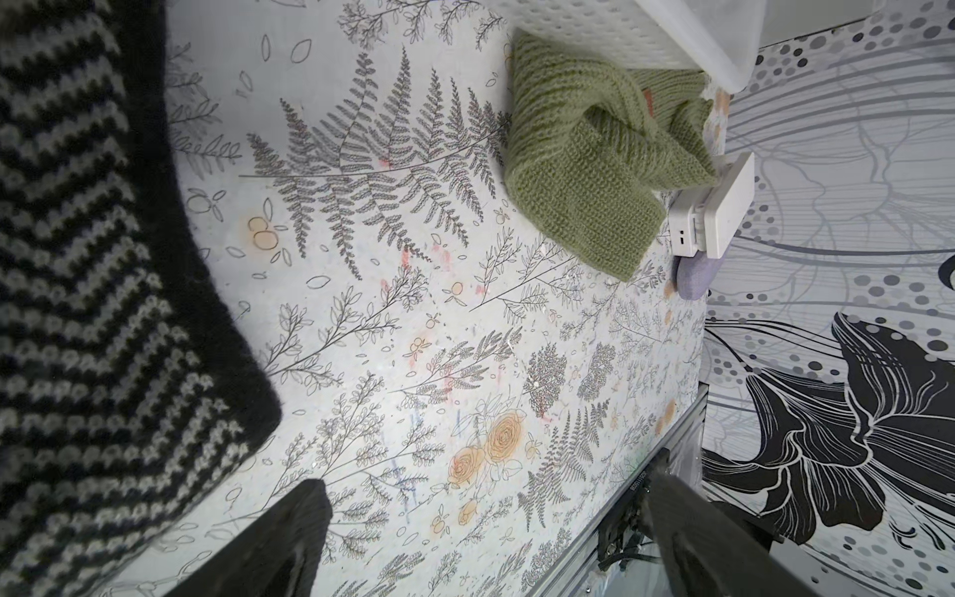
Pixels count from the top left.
[request] If the olive green knit scarf at (605,140) and the black-and-white patterned knit at (141,403) swapped places, would the olive green knit scarf at (605,140) end up farther left in the picture?
[reply] yes
[request] In the camera's view, shifting the gripper which way, right or left, would narrow the sideways gap to the black-and-white patterned knit at (141,403)?
[reply] left
[request] Quick one, camera's view: which side of the olive green knit scarf at (605,140) is farther from the gripper, right or left?
[reply] right
